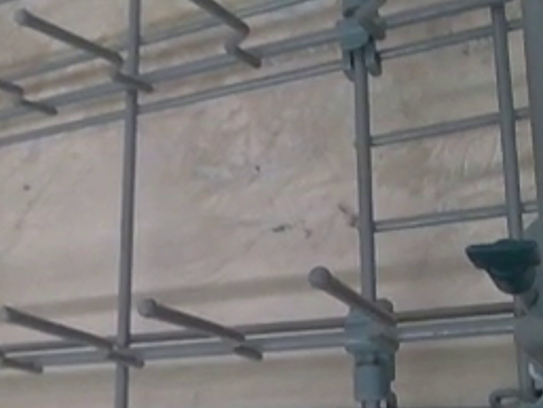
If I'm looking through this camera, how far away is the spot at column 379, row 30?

Approximately 28.0 cm.

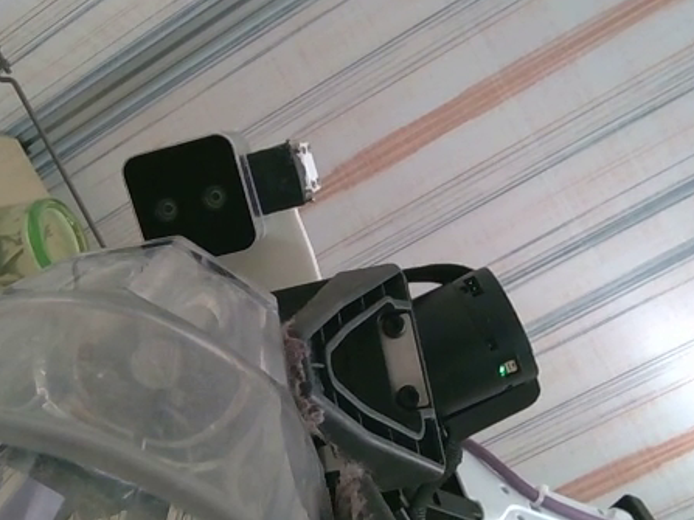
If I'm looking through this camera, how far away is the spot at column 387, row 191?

Approximately 80.7 cm.

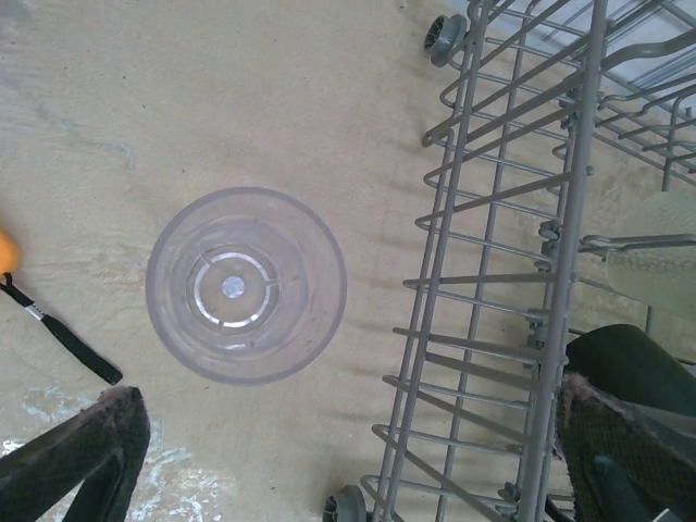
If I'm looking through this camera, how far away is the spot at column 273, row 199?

Approximately 27.6 cm.

